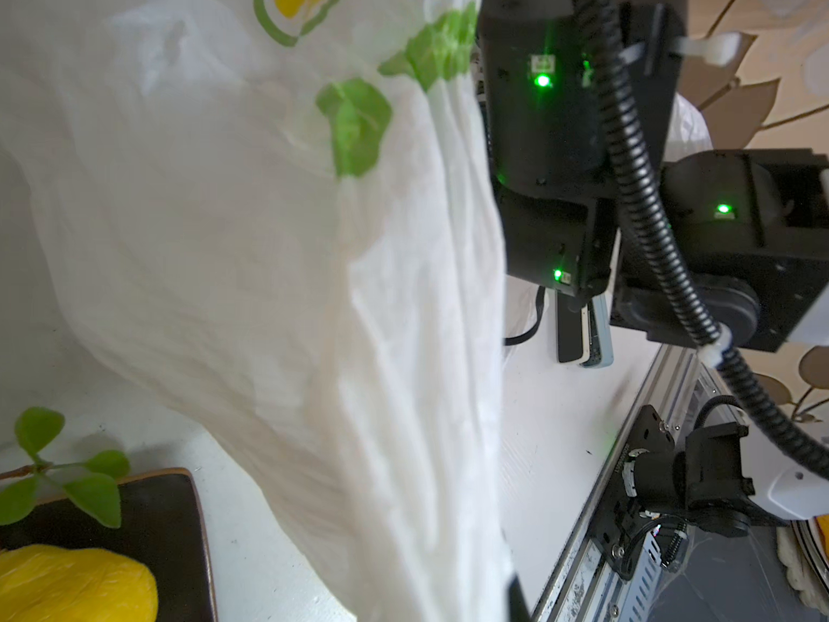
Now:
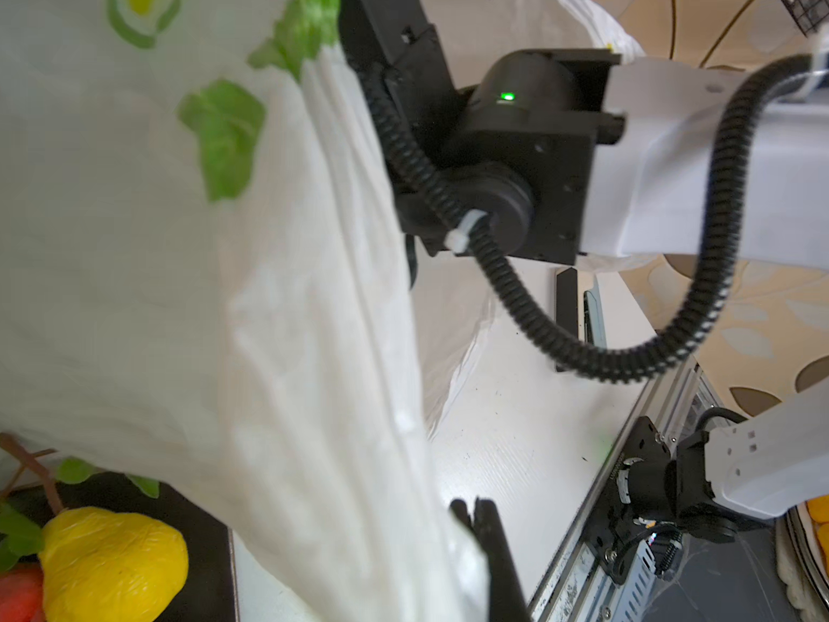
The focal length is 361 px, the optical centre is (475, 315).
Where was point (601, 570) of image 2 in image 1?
[607, 566]
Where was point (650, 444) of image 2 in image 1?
[654, 434]
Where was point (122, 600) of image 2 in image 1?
out of view
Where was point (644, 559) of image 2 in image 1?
[650, 552]
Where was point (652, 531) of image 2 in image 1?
[657, 523]
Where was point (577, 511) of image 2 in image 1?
[583, 507]
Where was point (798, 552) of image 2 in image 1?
[798, 535]
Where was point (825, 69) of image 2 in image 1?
moved
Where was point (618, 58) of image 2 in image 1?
moved
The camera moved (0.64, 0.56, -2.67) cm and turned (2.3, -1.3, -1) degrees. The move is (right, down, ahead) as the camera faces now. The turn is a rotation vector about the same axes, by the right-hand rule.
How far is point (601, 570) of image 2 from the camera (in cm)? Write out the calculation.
Same point in image 1: (607, 566)
Lens distortion: small, but non-square pixels can throw off triangulation
Depth by eye: about 39.8 cm
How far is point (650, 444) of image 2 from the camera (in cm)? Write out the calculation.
Same point in image 1: (654, 434)
Lens distortion: small, but non-square pixels can throw off triangulation
Depth by eye: about 49.7 cm
